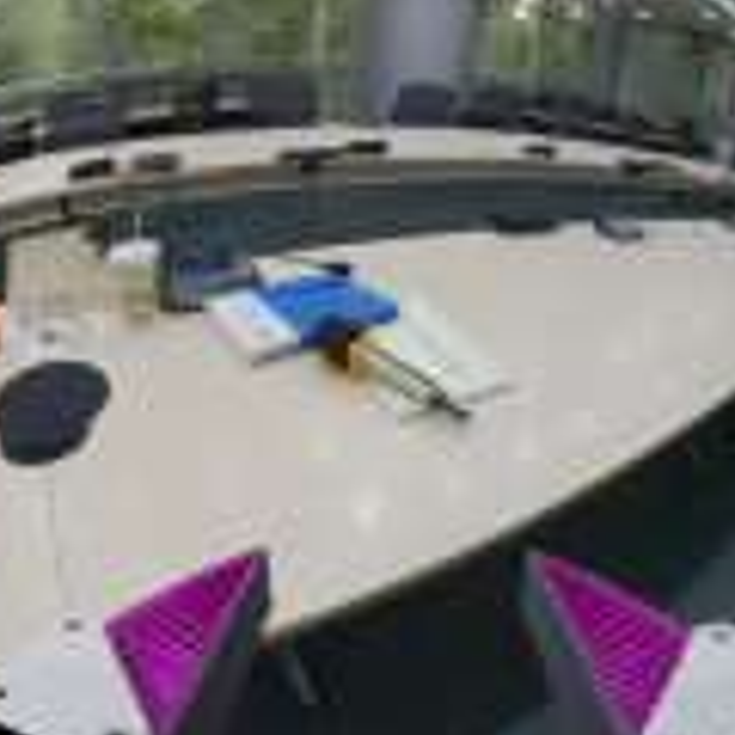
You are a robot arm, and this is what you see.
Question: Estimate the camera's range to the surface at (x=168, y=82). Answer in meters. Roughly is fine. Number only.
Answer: 4.8

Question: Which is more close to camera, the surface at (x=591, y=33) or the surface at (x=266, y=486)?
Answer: surface at (x=266, y=486)

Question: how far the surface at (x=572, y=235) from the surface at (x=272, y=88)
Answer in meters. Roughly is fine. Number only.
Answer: 2.7

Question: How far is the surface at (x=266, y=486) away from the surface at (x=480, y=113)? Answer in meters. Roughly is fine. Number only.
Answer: 4.3

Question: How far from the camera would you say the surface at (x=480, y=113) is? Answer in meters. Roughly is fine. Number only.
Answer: 4.1

